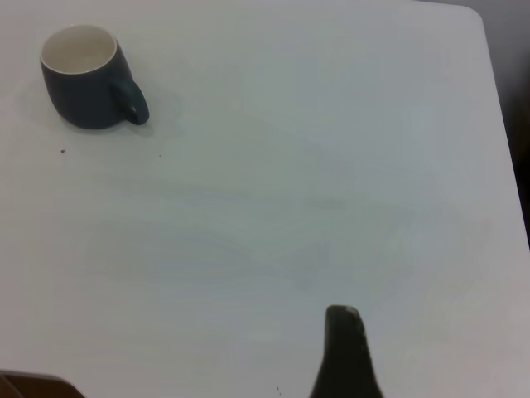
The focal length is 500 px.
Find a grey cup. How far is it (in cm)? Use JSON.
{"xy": [84, 92], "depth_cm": 53.9}
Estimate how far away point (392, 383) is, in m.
0.46
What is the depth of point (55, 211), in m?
0.54
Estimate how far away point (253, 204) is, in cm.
55.2
